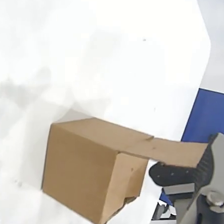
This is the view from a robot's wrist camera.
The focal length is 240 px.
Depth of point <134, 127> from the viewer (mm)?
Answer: 420 millimetres.
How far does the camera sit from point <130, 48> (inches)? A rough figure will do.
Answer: Depth: 13 inches.
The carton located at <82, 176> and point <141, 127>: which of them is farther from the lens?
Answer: Looks like point <141, 127>.
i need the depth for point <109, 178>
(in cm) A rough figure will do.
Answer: Approximately 21 centimetres.
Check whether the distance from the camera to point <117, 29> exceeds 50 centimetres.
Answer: Nope
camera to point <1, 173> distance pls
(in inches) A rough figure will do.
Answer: About 8 inches.
